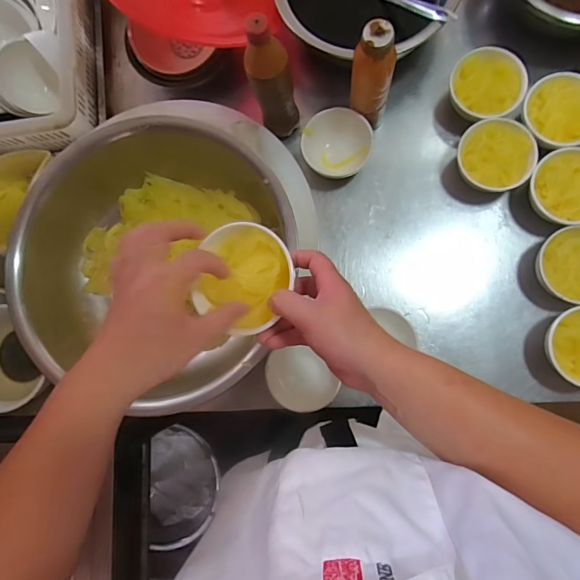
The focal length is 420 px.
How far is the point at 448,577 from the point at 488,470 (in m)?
0.114

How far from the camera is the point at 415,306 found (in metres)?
0.678

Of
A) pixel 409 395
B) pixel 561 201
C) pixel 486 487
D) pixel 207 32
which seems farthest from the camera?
pixel 207 32

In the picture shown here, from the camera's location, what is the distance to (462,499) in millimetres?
302

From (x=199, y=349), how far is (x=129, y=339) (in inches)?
2.40

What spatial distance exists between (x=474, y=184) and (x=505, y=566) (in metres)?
0.523

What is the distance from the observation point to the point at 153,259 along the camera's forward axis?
361 millimetres

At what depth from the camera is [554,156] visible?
622mm

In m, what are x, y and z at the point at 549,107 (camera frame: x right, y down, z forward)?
(0.395, -0.278, 0.639)

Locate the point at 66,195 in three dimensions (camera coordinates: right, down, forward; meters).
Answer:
(-0.360, -0.152, 0.675)

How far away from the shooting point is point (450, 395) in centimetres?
33.6

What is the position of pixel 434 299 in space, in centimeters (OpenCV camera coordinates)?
(23.4, 1.5, 67.8)

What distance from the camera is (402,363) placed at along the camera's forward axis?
34.9cm

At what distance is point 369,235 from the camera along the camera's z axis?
68.7 cm

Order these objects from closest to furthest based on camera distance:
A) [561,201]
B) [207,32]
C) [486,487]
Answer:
[486,487]
[561,201]
[207,32]

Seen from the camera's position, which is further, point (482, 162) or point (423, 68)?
point (423, 68)

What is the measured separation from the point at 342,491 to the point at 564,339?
441 mm

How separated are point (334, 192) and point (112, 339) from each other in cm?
48.4

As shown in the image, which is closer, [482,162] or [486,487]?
[486,487]

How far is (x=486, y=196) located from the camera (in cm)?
67.6

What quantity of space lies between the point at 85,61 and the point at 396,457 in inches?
31.51

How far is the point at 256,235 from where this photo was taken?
41.6 cm

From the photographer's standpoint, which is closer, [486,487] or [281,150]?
[486,487]
